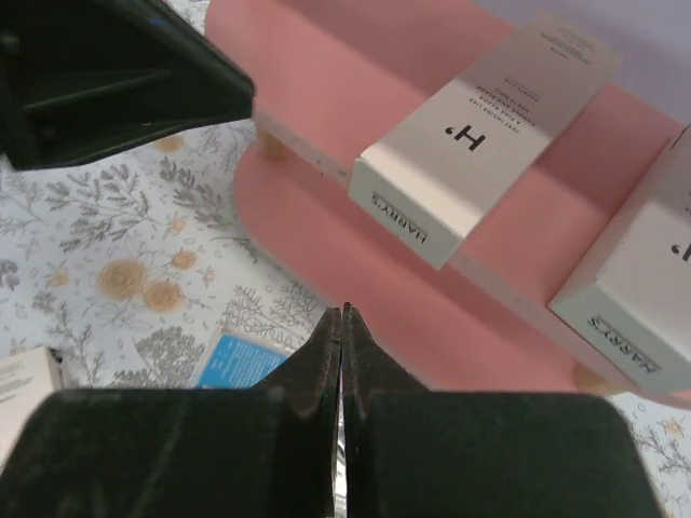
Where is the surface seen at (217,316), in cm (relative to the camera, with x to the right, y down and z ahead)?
(-11.3, 4.7, 37.2)

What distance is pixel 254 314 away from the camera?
1.237 ft

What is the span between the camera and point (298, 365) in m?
0.093

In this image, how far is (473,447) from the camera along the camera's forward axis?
3.1 centimetres

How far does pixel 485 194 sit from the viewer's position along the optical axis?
0.178 m

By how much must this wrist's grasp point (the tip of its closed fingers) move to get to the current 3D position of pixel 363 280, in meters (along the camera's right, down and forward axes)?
(0.017, -0.005, 0.225)

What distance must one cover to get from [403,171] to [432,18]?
16.3cm

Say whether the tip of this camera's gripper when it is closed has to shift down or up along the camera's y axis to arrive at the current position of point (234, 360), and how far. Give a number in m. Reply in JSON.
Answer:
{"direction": "down", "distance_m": 0.058}

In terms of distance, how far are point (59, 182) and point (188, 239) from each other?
0.468 feet

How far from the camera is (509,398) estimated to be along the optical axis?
34mm

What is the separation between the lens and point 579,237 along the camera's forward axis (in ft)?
0.702

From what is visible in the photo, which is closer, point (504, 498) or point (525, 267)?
point (504, 498)

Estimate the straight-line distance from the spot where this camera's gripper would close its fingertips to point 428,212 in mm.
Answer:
58

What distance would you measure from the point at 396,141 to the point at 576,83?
0.110m

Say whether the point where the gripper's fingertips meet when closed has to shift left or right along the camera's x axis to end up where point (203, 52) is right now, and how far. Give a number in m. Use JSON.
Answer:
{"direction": "left", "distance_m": 0.048}

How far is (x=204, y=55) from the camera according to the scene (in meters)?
0.146

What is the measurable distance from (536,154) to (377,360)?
14.3 centimetres

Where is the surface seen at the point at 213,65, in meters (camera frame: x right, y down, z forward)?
(-0.047, -0.071, 0.150)

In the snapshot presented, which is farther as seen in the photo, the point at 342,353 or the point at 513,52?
the point at 513,52

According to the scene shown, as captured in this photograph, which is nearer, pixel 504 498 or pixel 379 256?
pixel 504 498

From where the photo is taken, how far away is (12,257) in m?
0.372

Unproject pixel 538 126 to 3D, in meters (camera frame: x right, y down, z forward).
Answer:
(0.091, -0.065, 0.199)

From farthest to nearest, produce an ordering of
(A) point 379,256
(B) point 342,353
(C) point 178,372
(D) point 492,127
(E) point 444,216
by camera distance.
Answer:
1. (A) point 379,256
2. (C) point 178,372
3. (D) point 492,127
4. (E) point 444,216
5. (B) point 342,353

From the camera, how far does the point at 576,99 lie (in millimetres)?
212

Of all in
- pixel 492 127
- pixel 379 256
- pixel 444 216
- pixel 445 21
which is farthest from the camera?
pixel 379 256

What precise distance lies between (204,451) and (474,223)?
15.6 centimetres

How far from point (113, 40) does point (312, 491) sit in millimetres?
141
